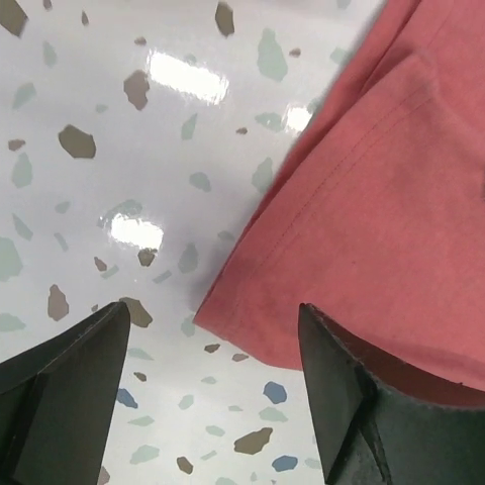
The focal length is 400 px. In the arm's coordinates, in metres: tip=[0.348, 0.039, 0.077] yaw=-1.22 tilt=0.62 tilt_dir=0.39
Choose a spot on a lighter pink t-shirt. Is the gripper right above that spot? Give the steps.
Lighter pink t-shirt: pixel (403, 217)
Going straight down, the gripper lands at: (219, 268)
Error right in the picture ≈ 0.093 m
Error up in the picture ≈ 0.027 m
Picture right, in the arm's axes = (cos(yaw), sin(yaw)) = (cos(-1.22), sin(-1.22)) = (0.344, -0.939)
Picture up, in the arm's axes = (-sin(yaw), cos(yaw)) = (0.939, 0.344)
Move = error right × picture right + error up × picture up = 0.093 × (0.344, -0.939) + 0.027 × (0.939, 0.344) = (0.057, -0.078) m
Target = tip + move = (0.348, 0.039) + (0.057, -0.078) = (0.405, -0.039) m
Distance to move = √(0.057² + (-0.078)²) = 0.097 m
Lined up (within 0.02 m)? 0.097 ≥ 0.02, so no
